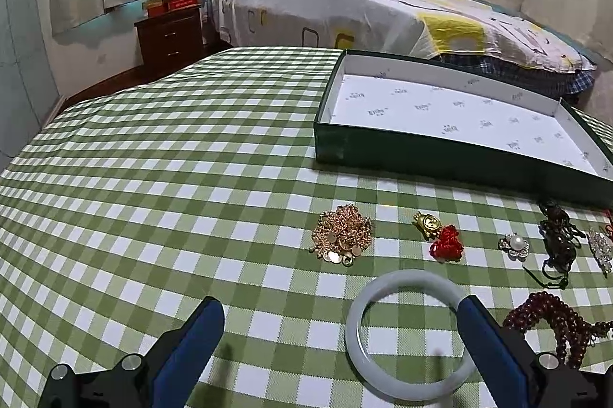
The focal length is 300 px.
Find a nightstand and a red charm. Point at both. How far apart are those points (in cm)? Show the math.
Nightstand: at (169, 38), depth ≈ 144.4 cm
Red charm: at (446, 248), depth ≈ 16.4 cm
Difference across the image ≈ 171.6 cm
Depth difference = 144.4 − 16.4 = 128.0 cm
Total distance = √(difference across the image² + depth difference²) = √(171.6² + 128.0²) = 214.1 cm
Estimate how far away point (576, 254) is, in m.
0.17
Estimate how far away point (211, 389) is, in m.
0.11
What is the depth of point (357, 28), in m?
0.59
